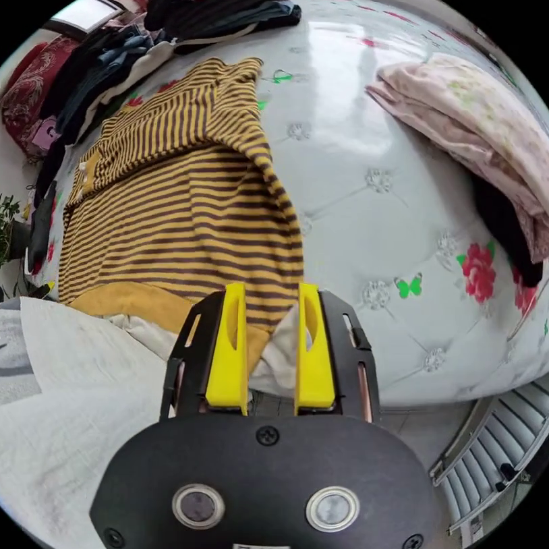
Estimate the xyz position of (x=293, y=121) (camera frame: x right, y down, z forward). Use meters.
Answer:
(0.029, -0.203, 0.205)

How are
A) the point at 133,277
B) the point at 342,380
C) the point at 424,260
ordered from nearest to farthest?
the point at 342,380 → the point at 424,260 → the point at 133,277

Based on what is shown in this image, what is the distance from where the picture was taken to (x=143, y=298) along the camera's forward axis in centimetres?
22.4

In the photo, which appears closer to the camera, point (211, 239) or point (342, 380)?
point (342, 380)

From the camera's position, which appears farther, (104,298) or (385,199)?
(104,298)

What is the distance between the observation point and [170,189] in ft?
0.758

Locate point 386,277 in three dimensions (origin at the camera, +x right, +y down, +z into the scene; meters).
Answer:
(0.118, 0.002, 0.181)

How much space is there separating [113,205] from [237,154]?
0.258 meters

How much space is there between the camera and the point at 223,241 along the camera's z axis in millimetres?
208

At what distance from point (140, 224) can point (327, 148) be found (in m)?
0.285

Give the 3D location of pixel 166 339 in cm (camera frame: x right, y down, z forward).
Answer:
(-14.4, 8.6, 21.6)

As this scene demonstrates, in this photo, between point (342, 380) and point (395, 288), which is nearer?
point (342, 380)

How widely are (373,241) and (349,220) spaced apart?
0.034 meters

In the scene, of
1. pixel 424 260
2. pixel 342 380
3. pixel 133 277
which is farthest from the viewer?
pixel 133 277

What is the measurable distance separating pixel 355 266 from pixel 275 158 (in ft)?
0.510

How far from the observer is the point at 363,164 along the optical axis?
0.189 metres

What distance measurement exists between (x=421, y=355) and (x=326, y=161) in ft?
0.808

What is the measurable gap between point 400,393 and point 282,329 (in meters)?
0.165

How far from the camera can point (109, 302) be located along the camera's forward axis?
0.778ft

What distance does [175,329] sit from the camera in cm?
21.4

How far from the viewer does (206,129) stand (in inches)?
8.30

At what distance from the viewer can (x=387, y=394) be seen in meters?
0.169

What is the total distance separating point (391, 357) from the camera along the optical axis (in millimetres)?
172
